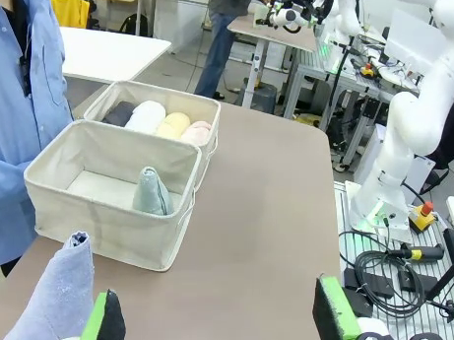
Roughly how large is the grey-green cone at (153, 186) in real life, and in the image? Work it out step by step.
Real size ~ 7.3 cm
Opposite edges: (153, 169), (153, 214)
Size in the image = 214 - 169 = 45 px
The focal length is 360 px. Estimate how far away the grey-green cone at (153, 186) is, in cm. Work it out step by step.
Depth = focal length * real size / size in the image = 360 * 7.3 / 45 = 58.4 cm
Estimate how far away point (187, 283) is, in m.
0.620
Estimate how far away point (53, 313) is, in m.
0.415
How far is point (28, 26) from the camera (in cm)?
65.6
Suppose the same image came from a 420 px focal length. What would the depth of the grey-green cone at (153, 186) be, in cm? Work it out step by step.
Depth = focal length * real size / size in the image = 420 * 7.3 / 45 = 68.1 cm
